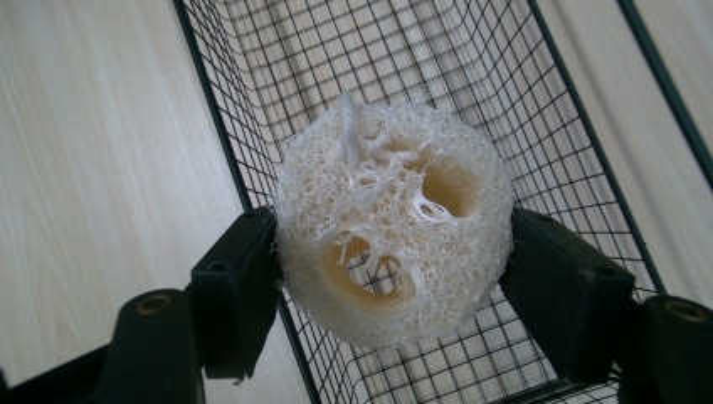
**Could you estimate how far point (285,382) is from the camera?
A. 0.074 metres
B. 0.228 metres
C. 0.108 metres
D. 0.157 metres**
B

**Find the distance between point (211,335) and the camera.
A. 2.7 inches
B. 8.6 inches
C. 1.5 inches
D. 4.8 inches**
A

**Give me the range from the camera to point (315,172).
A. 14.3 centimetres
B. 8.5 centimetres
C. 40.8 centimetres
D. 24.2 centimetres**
B

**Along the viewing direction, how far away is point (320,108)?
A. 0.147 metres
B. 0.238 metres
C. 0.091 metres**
B

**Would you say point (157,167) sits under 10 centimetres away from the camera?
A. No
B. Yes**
A

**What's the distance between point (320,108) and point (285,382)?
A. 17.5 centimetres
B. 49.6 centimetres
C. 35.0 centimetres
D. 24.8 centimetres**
A

